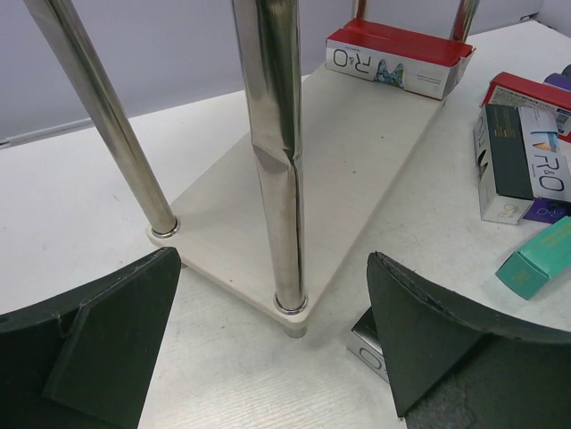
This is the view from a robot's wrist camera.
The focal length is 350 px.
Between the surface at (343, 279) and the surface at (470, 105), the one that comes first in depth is the surface at (343, 279).
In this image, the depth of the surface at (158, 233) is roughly 36.9 centimetres.
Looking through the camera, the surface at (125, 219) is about 47.2 centimetres away.
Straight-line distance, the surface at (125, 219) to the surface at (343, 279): 29.9 centimetres.
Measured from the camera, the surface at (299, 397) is 32.2 centimetres away.
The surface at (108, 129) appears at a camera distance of 26.1 centimetres.
